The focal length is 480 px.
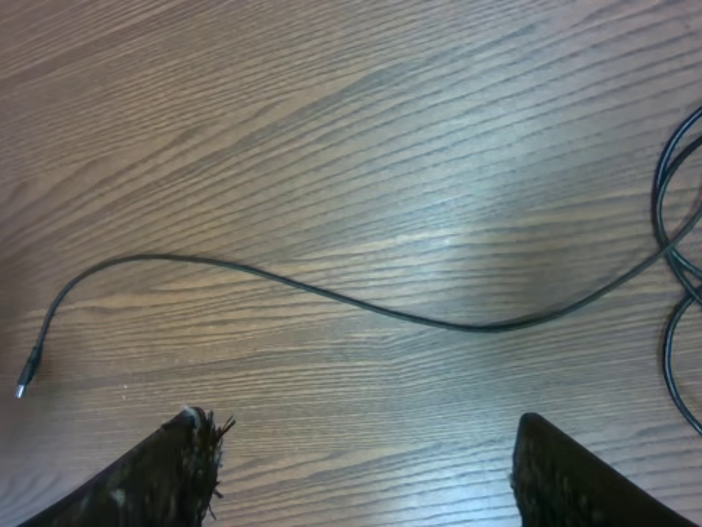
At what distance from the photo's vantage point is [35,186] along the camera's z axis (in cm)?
44.3

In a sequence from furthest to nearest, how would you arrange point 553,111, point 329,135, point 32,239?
point 32,239, point 329,135, point 553,111

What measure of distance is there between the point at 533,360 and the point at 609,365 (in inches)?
1.99

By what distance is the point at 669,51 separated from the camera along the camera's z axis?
284 mm

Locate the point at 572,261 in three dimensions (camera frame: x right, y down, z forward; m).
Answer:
(0.152, -0.002, 0.318)

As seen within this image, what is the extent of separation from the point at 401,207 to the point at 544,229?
101mm

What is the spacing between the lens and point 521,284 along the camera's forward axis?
330 mm

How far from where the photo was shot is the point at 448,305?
347 mm

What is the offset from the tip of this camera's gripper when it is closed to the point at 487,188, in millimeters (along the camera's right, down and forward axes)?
(92, -87, 232)

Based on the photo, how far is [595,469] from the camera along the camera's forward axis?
6.8 centimetres

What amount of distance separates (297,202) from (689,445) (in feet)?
1.075

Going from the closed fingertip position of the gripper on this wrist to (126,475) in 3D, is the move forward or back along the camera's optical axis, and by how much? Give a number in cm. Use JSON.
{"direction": "back", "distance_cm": 2.7}

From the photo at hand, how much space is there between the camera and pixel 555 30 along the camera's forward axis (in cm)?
30.1

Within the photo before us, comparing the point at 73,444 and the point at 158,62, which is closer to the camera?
the point at 158,62

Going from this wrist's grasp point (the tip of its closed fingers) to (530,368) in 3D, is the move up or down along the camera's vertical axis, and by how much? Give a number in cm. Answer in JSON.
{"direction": "down", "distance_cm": 4.1}

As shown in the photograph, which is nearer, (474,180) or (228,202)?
(474,180)

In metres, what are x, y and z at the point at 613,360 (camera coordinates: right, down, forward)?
(0.182, 0.067, 0.319)

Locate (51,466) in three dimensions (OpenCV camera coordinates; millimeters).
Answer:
(-300, 204, 487)

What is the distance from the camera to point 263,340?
0.396m

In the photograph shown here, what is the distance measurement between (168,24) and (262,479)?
38.6 cm

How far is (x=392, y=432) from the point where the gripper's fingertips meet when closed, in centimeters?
29.8

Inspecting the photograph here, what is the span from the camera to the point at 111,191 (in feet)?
1.375

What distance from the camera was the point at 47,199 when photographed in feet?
1.447

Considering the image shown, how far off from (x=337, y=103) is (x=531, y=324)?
0.699 ft

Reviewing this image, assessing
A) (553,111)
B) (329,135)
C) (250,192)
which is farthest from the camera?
(250,192)

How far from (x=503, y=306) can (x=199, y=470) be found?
11.25 inches

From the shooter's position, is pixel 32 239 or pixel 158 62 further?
pixel 32 239
